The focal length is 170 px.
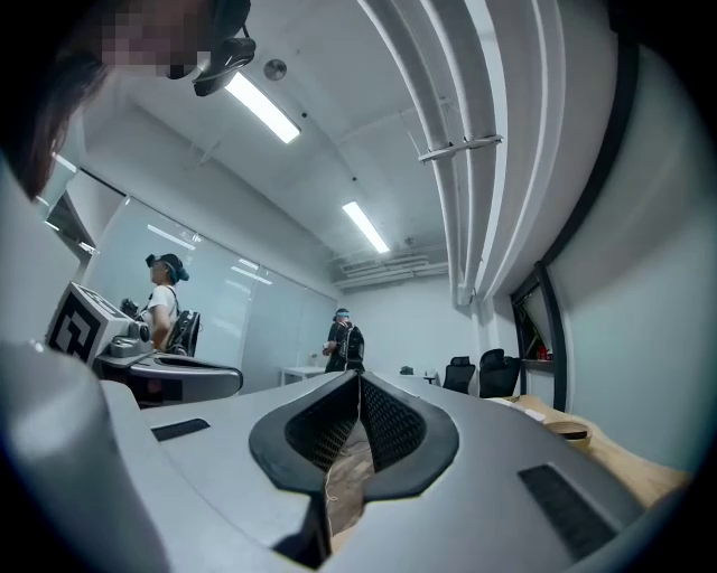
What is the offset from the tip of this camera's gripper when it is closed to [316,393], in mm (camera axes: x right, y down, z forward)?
(-15, 2, -28)

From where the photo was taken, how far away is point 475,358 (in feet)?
7.903

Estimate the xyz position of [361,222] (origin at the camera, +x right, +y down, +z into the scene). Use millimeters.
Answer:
(29, -944, 2314)

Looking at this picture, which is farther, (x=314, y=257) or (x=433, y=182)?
(x=314, y=257)

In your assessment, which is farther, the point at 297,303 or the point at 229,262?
the point at 297,303

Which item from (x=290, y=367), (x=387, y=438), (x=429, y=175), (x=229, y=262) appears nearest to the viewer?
(x=387, y=438)

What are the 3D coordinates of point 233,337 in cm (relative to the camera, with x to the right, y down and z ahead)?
(-196.1, 77.2, 222.6)

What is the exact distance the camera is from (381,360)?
3.398m

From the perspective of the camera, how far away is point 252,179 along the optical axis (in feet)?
7.392

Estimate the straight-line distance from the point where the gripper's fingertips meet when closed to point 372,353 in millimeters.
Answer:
3734

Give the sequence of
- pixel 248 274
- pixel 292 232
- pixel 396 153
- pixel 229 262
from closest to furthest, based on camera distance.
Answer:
1. pixel 396 153
2. pixel 229 262
3. pixel 248 274
4. pixel 292 232

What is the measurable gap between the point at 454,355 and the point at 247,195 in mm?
4789

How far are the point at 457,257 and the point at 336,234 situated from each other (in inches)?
102.10

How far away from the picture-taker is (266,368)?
257.3 centimetres

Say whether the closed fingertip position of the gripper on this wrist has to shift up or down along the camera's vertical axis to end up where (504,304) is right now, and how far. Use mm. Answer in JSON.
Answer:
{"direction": "down", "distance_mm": 174}

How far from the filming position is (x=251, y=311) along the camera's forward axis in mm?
2511

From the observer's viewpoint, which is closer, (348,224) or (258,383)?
(258,383)

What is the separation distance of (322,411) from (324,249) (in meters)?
4.232

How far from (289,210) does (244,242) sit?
103.8 centimetres

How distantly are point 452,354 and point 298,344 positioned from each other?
299.8cm

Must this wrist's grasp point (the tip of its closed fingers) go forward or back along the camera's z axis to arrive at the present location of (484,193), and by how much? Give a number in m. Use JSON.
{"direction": "forward", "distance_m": 0.712}

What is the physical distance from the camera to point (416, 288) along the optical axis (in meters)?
3.689

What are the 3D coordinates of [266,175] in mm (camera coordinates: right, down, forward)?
(-1486, -1807, 2196)

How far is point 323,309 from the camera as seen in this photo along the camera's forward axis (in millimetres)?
3913

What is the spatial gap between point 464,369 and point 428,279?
202.4 cm

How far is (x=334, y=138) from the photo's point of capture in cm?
161.5

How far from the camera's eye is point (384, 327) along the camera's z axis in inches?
144.48
